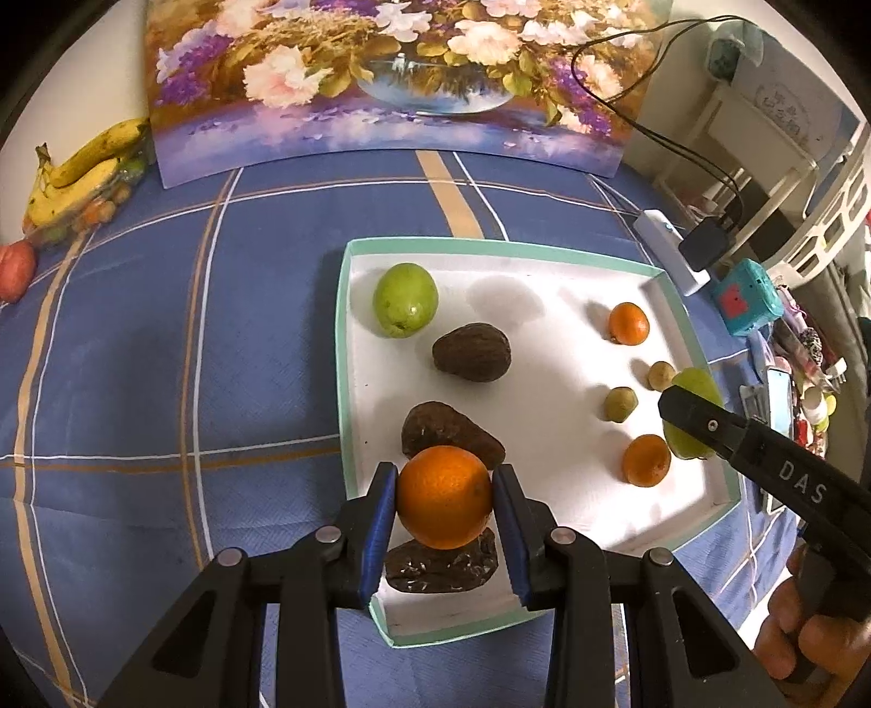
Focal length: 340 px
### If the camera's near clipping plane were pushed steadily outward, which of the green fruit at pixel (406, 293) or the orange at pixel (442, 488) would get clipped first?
the orange

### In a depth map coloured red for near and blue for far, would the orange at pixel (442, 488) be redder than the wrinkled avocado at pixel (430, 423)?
yes

